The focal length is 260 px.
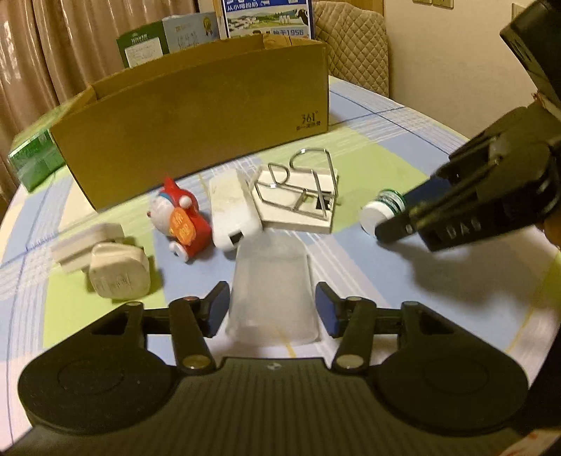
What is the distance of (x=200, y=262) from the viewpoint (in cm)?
21.1

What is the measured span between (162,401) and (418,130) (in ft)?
1.39

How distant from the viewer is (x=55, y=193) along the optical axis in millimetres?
333

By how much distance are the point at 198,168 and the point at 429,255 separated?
0.876 ft

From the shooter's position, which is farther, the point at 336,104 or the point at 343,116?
the point at 336,104

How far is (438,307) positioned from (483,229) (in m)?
0.09

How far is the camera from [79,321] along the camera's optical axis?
17.3cm

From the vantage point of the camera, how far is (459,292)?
159 millimetres

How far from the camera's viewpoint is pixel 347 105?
410mm

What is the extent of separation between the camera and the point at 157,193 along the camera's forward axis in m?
0.29

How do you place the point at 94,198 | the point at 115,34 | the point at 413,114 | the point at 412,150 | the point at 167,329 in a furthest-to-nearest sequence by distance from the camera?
the point at 115,34, the point at 413,114, the point at 412,150, the point at 94,198, the point at 167,329

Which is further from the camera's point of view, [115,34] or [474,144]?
[115,34]

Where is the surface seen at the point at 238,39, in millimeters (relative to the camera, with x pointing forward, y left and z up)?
(378, 62, 326)

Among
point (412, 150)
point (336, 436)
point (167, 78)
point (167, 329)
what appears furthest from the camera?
point (412, 150)

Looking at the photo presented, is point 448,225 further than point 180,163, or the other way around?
point 180,163

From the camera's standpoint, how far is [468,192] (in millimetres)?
102

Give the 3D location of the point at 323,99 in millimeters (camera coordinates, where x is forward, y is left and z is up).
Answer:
(307, -65, 159)

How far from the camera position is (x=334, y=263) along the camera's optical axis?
0.646 feet

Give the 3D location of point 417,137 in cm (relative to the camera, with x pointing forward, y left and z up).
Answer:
(32.2, -20.7, 12.4)

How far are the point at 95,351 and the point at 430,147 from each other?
38.7 cm

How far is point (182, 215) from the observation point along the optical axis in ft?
0.64

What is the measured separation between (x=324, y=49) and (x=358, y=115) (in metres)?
0.15

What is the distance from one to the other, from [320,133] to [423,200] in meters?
0.20
